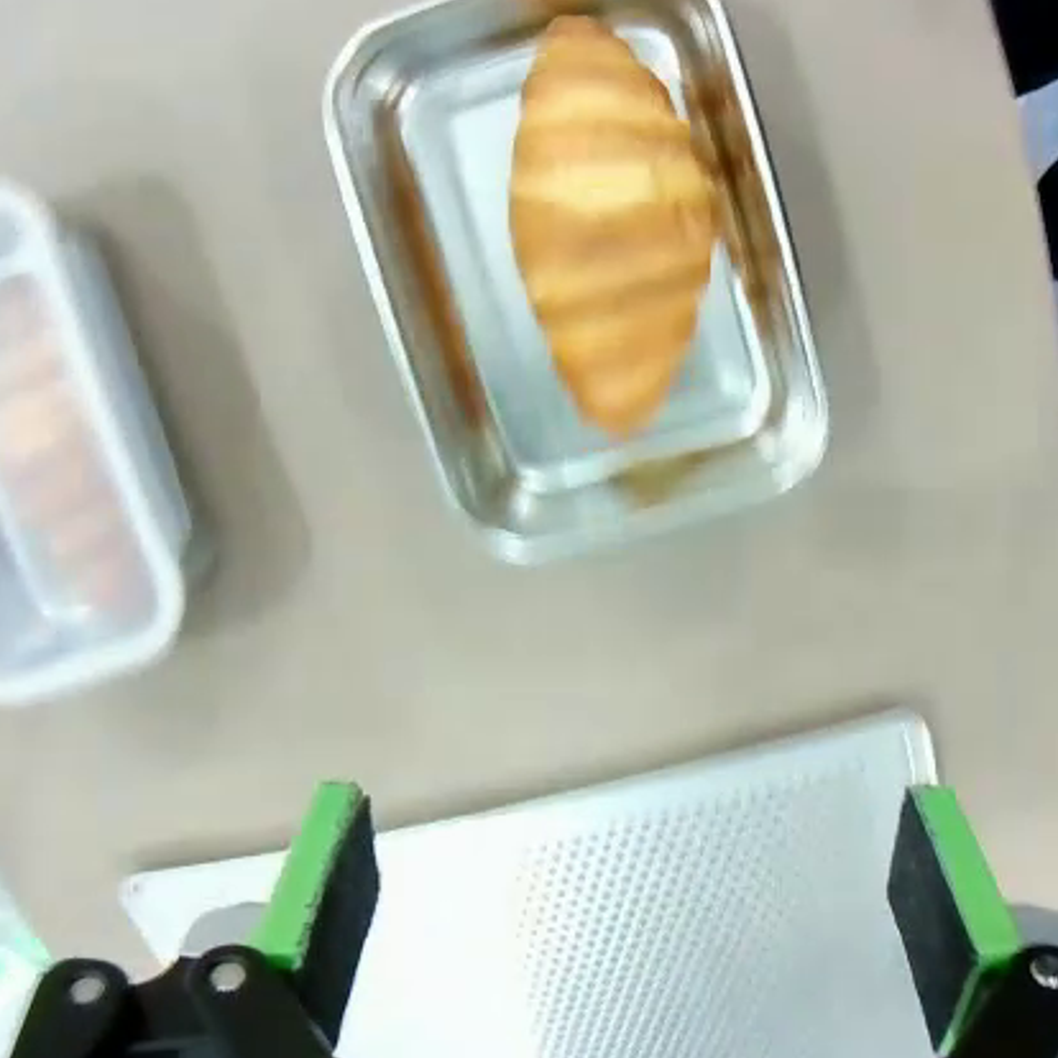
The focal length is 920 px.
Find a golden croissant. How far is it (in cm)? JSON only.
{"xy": [609, 182], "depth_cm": 27.1}
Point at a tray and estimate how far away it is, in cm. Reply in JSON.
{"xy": [420, 118], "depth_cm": 30.5}
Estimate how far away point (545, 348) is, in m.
0.34
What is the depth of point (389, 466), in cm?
35.3
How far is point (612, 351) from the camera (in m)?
0.30
